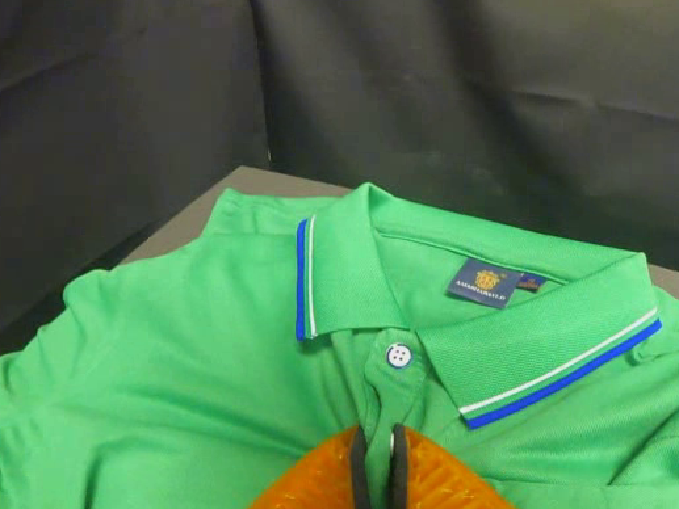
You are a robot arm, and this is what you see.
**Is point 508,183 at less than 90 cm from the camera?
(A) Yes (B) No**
A

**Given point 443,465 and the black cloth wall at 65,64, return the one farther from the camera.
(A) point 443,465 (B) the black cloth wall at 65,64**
B

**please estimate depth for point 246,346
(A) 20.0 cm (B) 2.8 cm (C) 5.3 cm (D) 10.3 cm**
A

